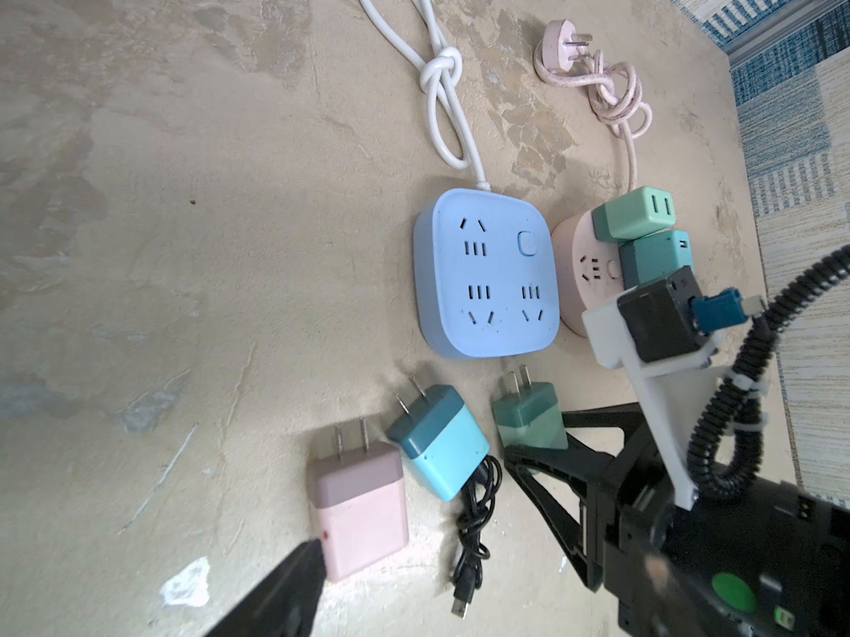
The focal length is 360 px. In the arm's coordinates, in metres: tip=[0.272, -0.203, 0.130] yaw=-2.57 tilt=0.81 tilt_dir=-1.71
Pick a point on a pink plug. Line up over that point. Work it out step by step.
Pink plug: pixel (360, 499)
Going straight down, the gripper lands at: (347, 441)
Gap right in the picture ≈ 0.000 m
Gap up in the picture ≈ -0.020 m
Picture right, in the arm's axes = (cos(yaw), sin(yaw)) = (cos(-2.57), sin(-2.57)) = (-0.841, -0.541)
Picture up, in the arm's axes = (-sin(yaw), cos(yaw)) = (0.541, -0.841)
Move = gap right × picture right + gap up × picture up = 0.000 × (-0.841, -0.541) + (-0.020) × (0.541, -0.841) = (-0.011, 0.017) m
New position = tip + move = (0.272, -0.203) + (-0.011, 0.017) = (0.261, -0.186) m
Length of the move = √((-0.011)² + 0.017²) = 0.02025 m
Lined up already (within 0.02 m)? 0.02025 ≥ 0.02, so no
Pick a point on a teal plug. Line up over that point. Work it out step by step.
Teal plug: pixel (438, 442)
Going straight down, the gripper lands at: (347, 441)
Gap right in the picture ≈ 0.041 m
Gap up in the picture ≈ -0.003 m
Picture right, in the arm's axes = (cos(yaw), sin(yaw)) = (cos(-2.57), sin(-2.57)) = (-0.841, -0.541)
Picture up, in the arm's axes = (-sin(yaw), cos(yaw)) = (0.541, -0.841)
Move = gap right × picture right + gap up × picture up = 0.041 × (-0.841, -0.541) + (-0.003) × (0.541, -0.841) = (-0.036, -0.020) m
New position = tip + move = (0.272, -0.203) + (-0.036, -0.020) = (0.236, -0.223) m
Length of the move = √((-0.036)² + (-0.020)²) = 0.041 m
Lined up already (within 0.02 m)? 0.041 ≥ 0.02, so no
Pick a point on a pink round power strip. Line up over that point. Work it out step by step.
Pink round power strip: pixel (581, 268)
Going straight down, the gripper lands at: (347, 441)
Gap right in the picture ≈ 0.164 m
Gap up in the picture ≈ 0.102 m
Picture right, in the arm's axes = (cos(yaw), sin(yaw)) = (cos(-2.57), sin(-2.57)) = (-0.841, -0.541)
Picture up, in the arm's axes = (-sin(yaw), cos(yaw)) = (0.541, -0.841)
Move = gap right × picture right + gap up × picture up = 0.164 × (-0.841, -0.541) + 0.102 × (0.541, -0.841) = (-0.083, -0.175) m
New position = tip + move = (0.272, -0.203) + (-0.083, -0.175) = (0.189, -0.378) m
Length of the move = √((-0.083)² + (-0.175)²) = 0.194 m
Lined up already (within 0.02 m)? 0.194 ≥ 0.02, so no
